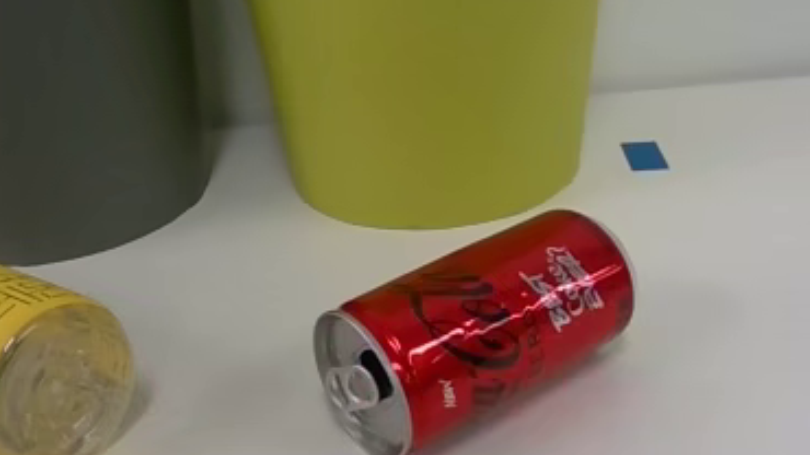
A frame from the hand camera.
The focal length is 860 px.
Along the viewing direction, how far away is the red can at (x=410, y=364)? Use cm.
25.4 centimeters
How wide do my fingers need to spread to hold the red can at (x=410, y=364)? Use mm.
50 millimeters
